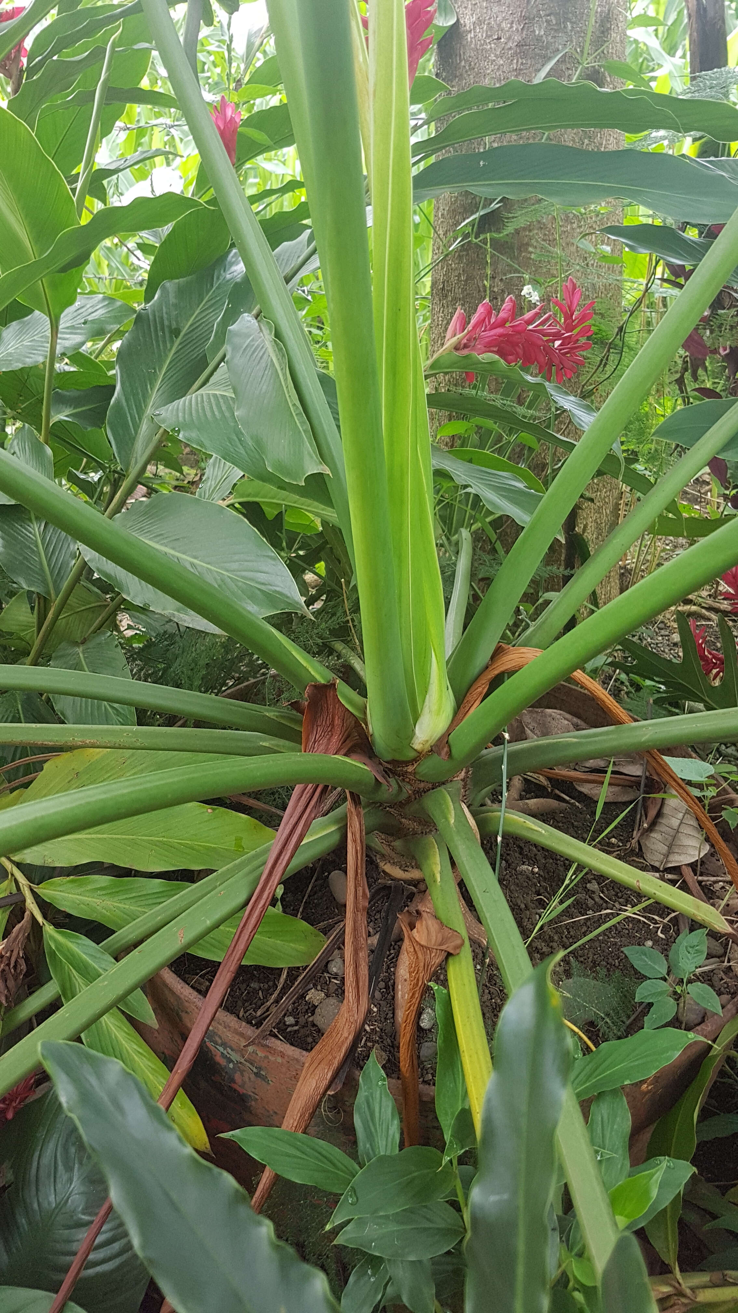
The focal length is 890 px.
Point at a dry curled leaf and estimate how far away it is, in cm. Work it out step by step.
Position in the image: (414, 986)
Edge pixels: (406, 1146), (427, 913)
Span in pixels = sqrt((427 - 406)^2 + (1146 - 913)^2) = 234 px
True span ≈ 18.4 cm
Distance from the camera = focal length * true span / span in pixels = 890 * 18.4 / 234 = 70.0 cm
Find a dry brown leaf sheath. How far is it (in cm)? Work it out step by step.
Position in the image: (349, 1006)
Edge pixels: (259, 1211), (357, 797)
Span in pixels = sqrt((357 - 259)^2 + (1211 - 797)^2) = 425 px
True span ≈ 31.6 cm
Distance from the camera = focal length * true span / span in pixels = 890 * 31.6 / 425 = 66.2 cm
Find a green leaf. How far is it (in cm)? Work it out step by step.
Position in the image: (202, 556)
Edge pixels: (0, 511), (294, 582)
Span in pixels = sqrt((294 - 0)^2 + (582 - 511)^2) = 302 px
True span ≈ 26.2 cm
Distance from the camera = focal length * true span / span in pixels = 890 * 26.2 / 302 = 77.2 cm
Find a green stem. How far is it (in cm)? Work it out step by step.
Position in the image: (513, 977)
Edge pixels: (447, 792), (604, 1268)
Span in pixels = sqrt((604 - 447)^2 + (1268 - 792)^2) = 501 px
True span ≈ 36.0 cm
Distance from the camera = focal length * true span / span in pixels = 890 * 36.0 / 501 = 64.0 cm
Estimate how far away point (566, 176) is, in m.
0.90
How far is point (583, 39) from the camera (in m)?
1.33
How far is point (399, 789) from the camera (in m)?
0.80
